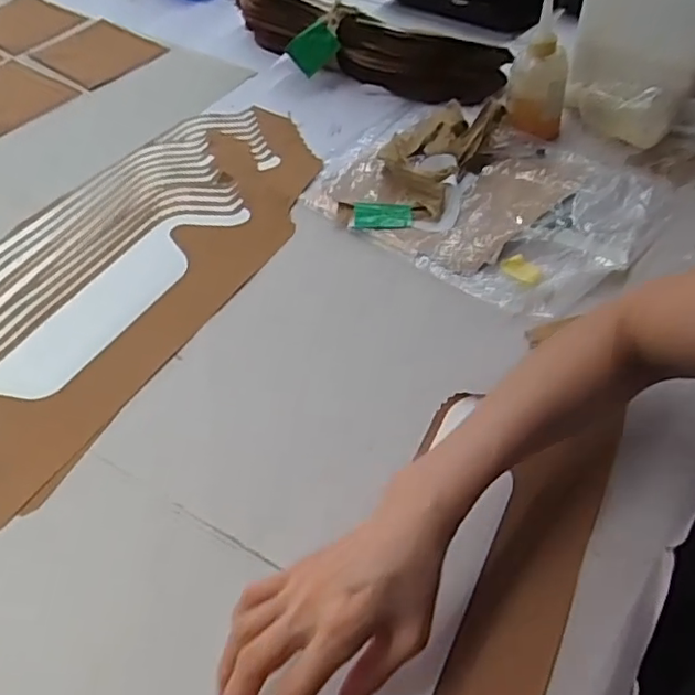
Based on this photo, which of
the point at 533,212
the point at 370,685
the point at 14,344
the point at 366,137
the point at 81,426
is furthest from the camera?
the point at 366,137

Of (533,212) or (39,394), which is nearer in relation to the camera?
(39,394)

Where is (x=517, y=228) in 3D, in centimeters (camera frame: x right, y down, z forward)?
(17.3, -12.0, 66.7)

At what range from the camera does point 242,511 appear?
1.637ft

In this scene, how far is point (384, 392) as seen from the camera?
56.8cm

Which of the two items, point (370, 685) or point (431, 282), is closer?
point (370, 685)

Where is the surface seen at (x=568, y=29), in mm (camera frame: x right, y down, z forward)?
(358, -515, 1062)

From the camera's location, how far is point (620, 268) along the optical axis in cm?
63.0

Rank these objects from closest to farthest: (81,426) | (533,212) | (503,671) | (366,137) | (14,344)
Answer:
(503,671), (81,426), (14,344), (533,212), (366,137)

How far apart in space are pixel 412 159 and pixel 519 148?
0.415 feet

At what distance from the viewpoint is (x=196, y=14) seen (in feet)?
3.75

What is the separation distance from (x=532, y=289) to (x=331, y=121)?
1.226 feet

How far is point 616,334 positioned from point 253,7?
2.563 ft

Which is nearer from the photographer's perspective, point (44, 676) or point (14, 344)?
point (44, 676)

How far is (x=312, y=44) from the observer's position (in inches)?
34.33

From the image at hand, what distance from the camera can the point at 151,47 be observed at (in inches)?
40.31

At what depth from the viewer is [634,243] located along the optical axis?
65.7 cm

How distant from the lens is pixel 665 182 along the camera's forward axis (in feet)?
2.39

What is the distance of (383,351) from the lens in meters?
0.60

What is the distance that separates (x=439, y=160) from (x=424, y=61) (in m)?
0.17

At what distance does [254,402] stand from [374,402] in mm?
105

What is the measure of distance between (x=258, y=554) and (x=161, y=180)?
480 millimetres

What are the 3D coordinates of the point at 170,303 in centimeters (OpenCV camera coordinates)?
(-17.5, -4.3, 64.9)
